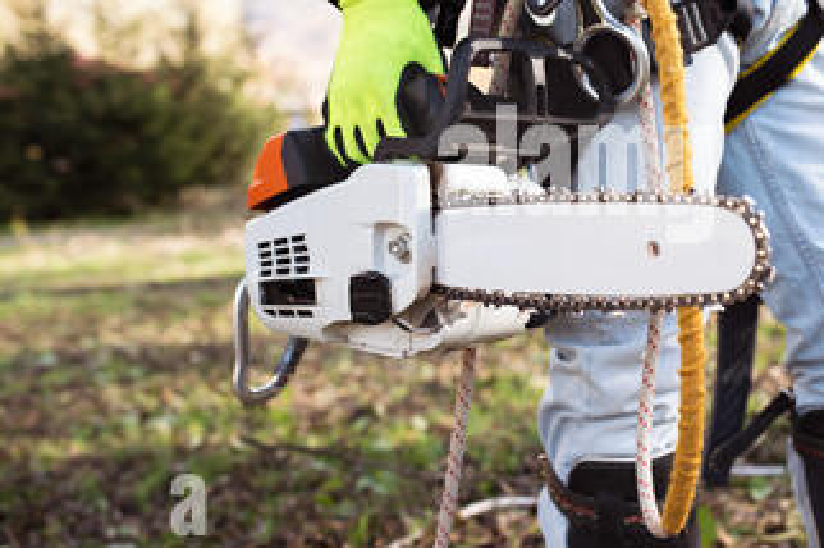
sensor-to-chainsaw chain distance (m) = 1.2
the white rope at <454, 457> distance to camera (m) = 1.4
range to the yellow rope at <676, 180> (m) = 1.2
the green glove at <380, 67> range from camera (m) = 1.3
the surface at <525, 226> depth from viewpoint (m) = 1.2
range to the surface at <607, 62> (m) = 1.3
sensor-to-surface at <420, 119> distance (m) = 1.3
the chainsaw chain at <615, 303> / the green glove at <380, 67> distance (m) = 0.3
